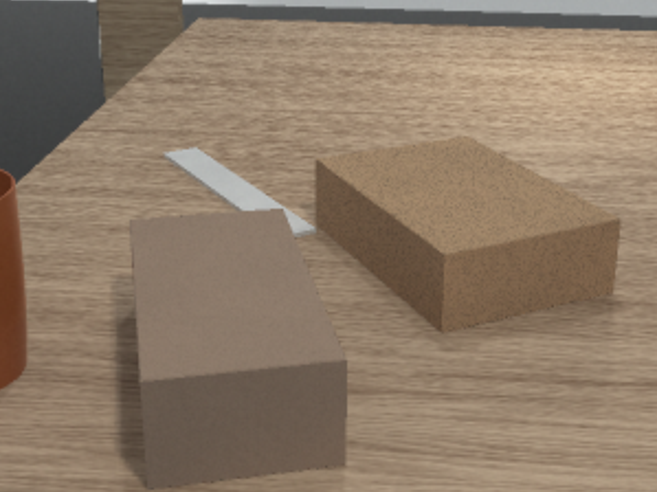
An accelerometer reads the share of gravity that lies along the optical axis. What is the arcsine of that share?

24°.

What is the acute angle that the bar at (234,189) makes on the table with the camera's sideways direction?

59°.

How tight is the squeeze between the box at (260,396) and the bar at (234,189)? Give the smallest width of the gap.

8.4 cm.

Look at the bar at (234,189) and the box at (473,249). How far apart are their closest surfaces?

0.6 cm.

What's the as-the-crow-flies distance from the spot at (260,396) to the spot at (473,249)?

19.3 cm.

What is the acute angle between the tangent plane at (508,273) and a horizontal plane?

90°.

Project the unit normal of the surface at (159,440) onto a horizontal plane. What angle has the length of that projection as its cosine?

0°.

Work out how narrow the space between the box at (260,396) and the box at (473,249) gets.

6.6 cm.

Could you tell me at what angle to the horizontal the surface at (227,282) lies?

0°.

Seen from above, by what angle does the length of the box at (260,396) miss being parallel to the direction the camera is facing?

11°.

